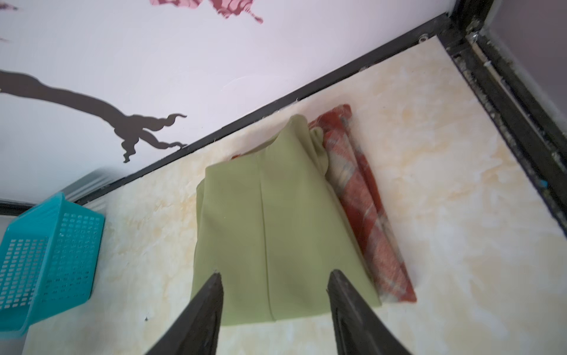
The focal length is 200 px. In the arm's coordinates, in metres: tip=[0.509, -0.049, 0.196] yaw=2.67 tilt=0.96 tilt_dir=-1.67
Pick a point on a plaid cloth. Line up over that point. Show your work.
Plaid cloth: at (349, 173)
Going straight down, the gripper lands at: (341, 267)
Error right in the picture: about 0.029 m
Error up in the picture: about 0.092 m
Picture right, in the arm's axes = (cos(yaw), sin(yaw)) = (cos(2.67), sin(2.67)) = (-0.891, 0.454)
Picture up, in the arm's axes = (-sin(yaw), cos(yaw)) = (-0.454, -0.891)
Move = error right * picture right + error up * picture up = 0.029 * (-0.891, 0.454) + 0.092 * (-0.454, -0.891) = (-0.068, -0.069) m
Goal = tip + move = (0.509, -0.049) + (-0.068, -0.069) = (0.441, -0.118) m
Distance to move = sqrt((-0.068)^2 + (-0.069)^2) = 0.097 m
Lined up before moving (within 0.02 m)? 0.097 >= 0.02, so no
